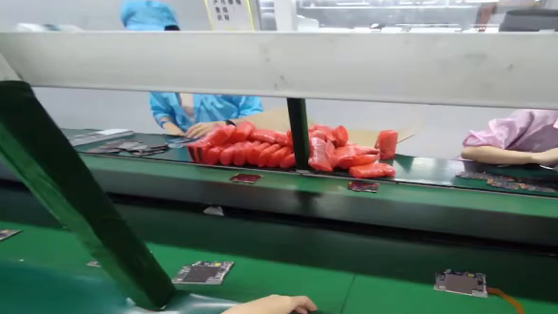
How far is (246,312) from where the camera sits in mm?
307

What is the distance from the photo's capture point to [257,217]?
751 millimetres

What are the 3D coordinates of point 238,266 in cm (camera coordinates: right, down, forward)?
(-8.6, 27.9, 56.8)

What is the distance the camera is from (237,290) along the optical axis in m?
0.500

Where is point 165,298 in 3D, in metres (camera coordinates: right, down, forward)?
(-0.186, 0.298, 0.470)

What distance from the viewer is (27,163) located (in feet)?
1.180

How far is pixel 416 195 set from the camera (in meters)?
0.767

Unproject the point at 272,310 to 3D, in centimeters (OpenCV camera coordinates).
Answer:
(-1.5, 24.1, 32.2)

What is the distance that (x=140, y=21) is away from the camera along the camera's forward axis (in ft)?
4.497

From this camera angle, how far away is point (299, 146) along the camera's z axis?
96.3 cm

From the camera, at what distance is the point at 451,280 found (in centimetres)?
43.3

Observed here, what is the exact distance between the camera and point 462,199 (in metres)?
0.708
